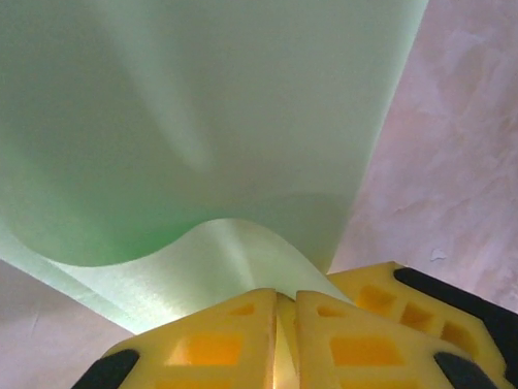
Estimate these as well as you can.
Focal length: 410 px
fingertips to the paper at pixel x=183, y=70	5.8 cm
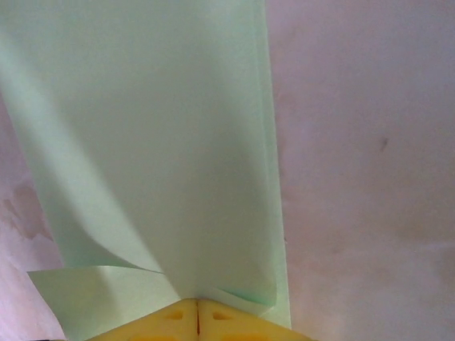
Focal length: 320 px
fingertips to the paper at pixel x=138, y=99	6.3 cm
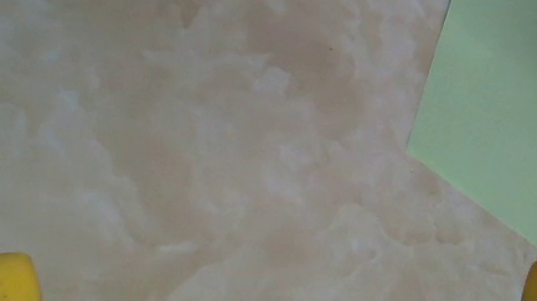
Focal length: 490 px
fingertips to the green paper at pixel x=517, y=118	27.7 cm
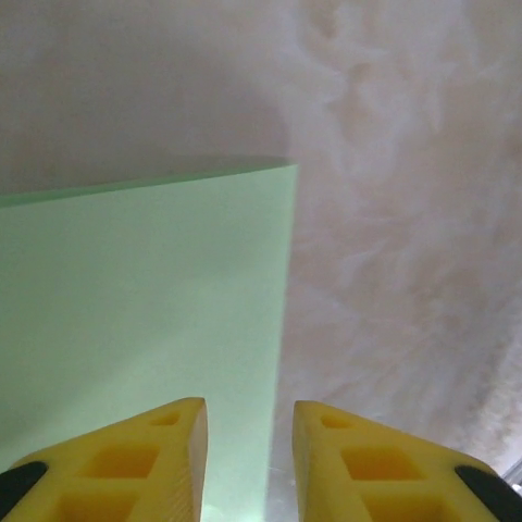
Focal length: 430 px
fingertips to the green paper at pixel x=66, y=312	4.8 cm
